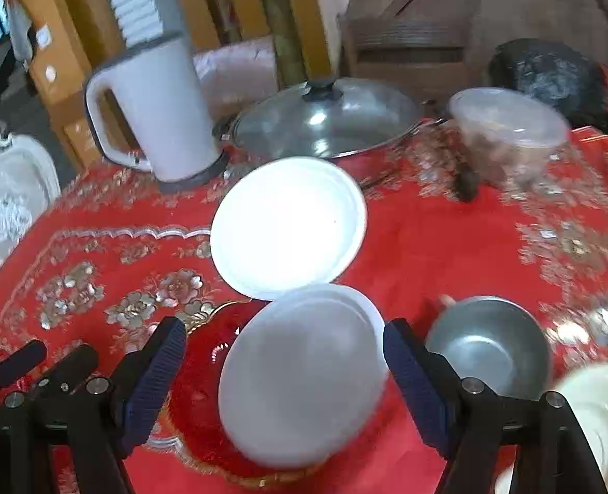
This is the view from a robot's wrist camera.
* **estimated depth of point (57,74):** 83 cm
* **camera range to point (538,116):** 31 cm
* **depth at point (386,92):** 42 cm
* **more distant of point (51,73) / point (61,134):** point (61,134)
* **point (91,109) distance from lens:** 37 cm
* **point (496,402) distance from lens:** 7 cm
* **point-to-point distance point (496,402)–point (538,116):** 41 cm
